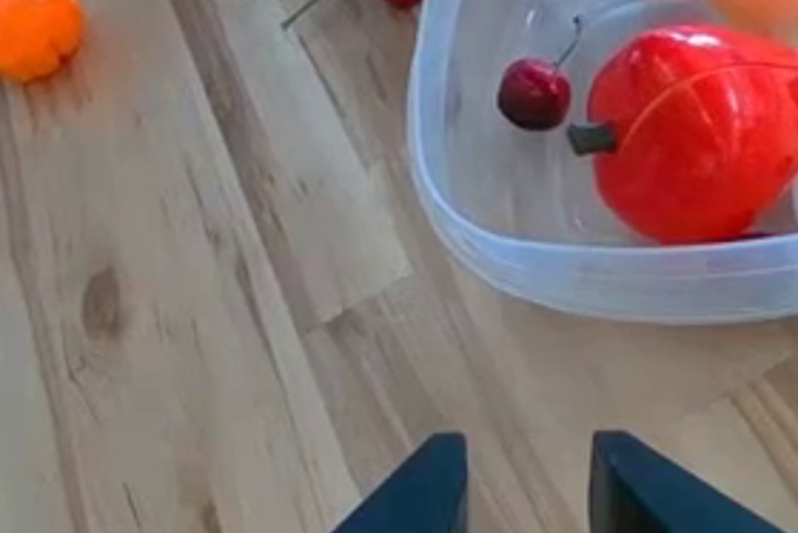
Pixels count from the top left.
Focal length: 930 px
### Keeping the camera still, which direction would the red fruit at [708, 109] have to move to be centred left-to-right in the image? Answer left or right.
left

### Would a finger opening of 4 cm be wide enough for the red fruit at [708, 109]?
no

